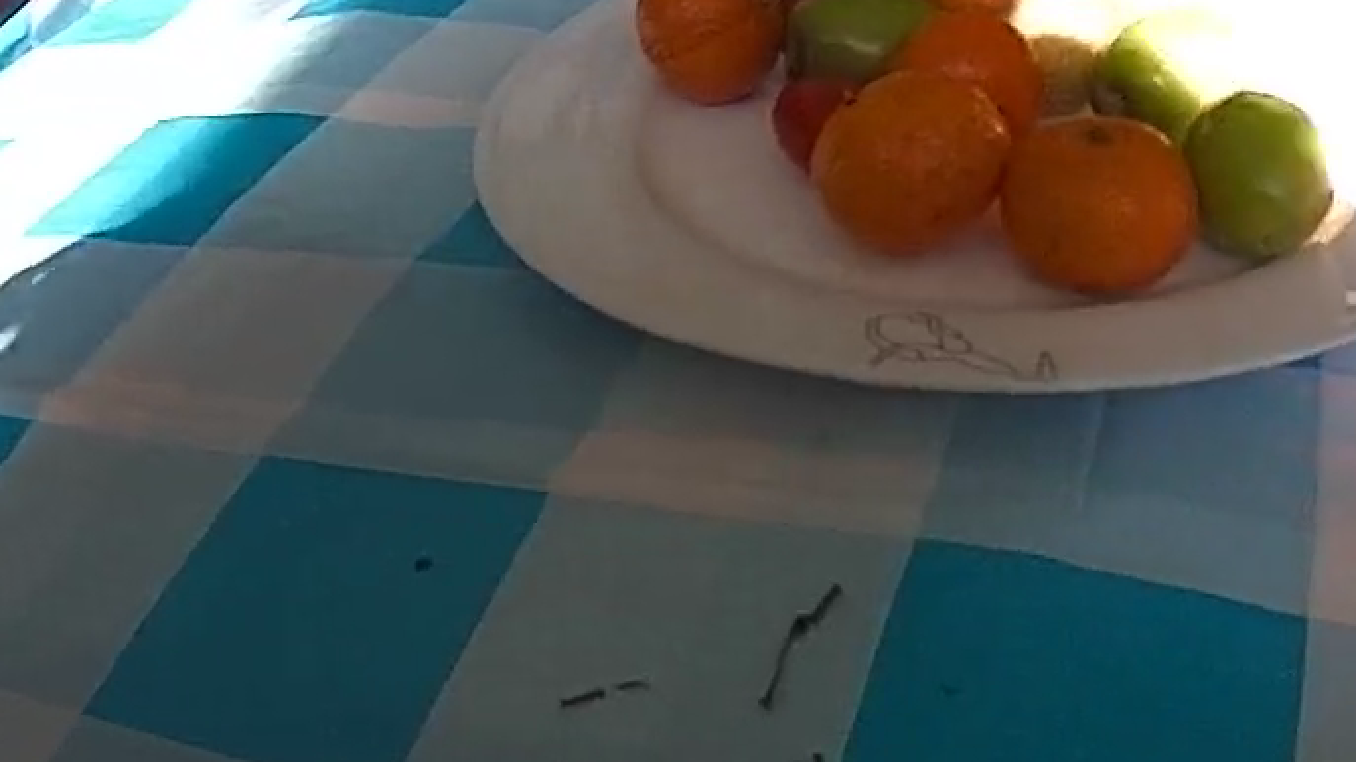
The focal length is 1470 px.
If the green fruit @ column 1262, row 172 were packed so it is in the same image column as the orange @ column 910, row 164, would that mean pushing it right?

no

If I push the orange @ column 910, row 164 from its left side, will it move toward the centre or away from the centre of the photo?

away from the centre

